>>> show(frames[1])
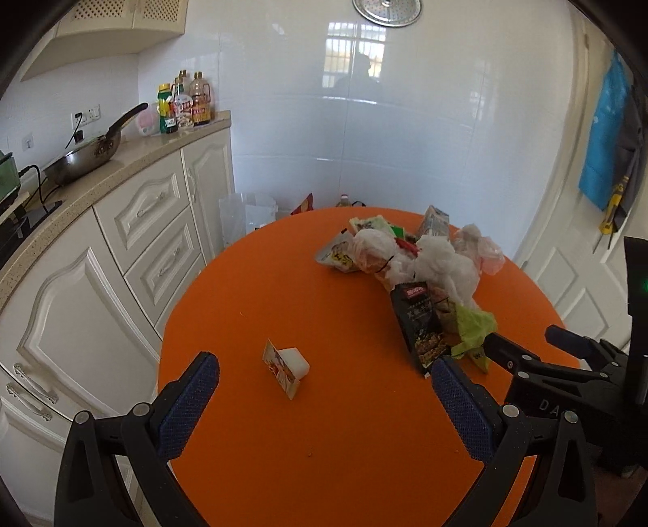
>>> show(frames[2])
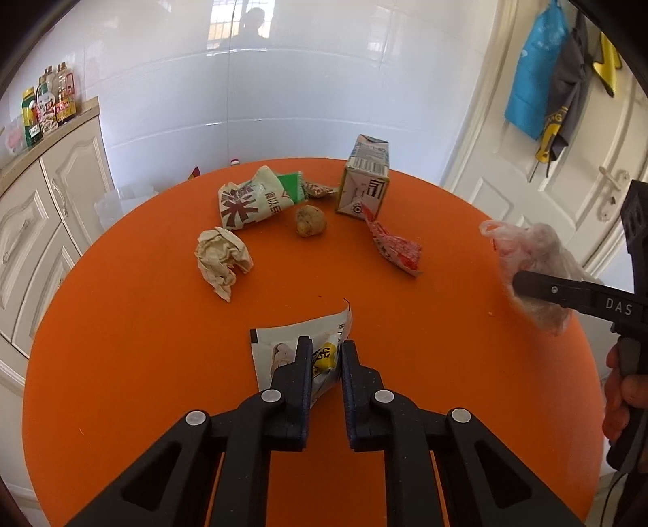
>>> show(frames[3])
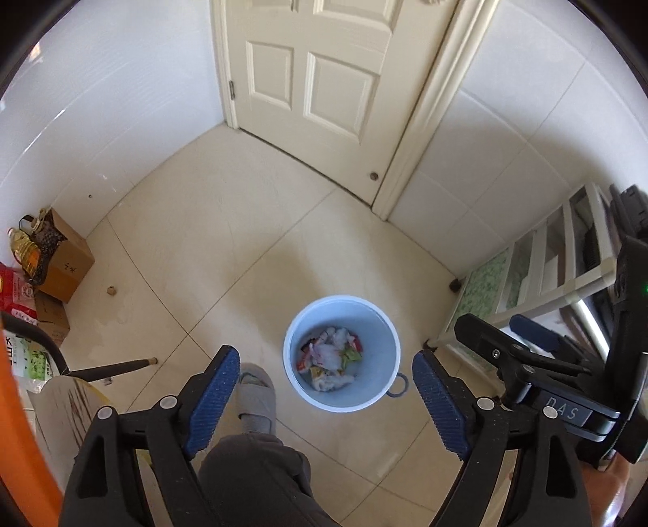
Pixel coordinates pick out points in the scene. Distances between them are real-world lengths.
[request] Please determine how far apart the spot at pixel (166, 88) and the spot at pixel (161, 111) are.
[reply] 8.2cm
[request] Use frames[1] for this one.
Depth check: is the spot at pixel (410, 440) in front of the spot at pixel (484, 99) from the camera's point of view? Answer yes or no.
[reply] Yes
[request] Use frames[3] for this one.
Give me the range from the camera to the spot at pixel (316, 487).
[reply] 44.8cm
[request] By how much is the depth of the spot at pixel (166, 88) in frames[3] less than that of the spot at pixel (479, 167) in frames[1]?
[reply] 42.7cm
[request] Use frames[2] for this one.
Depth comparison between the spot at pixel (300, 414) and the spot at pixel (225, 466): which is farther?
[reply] The spot at pixel (300, 414)
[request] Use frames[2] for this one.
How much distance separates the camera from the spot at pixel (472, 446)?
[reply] 4.6cm
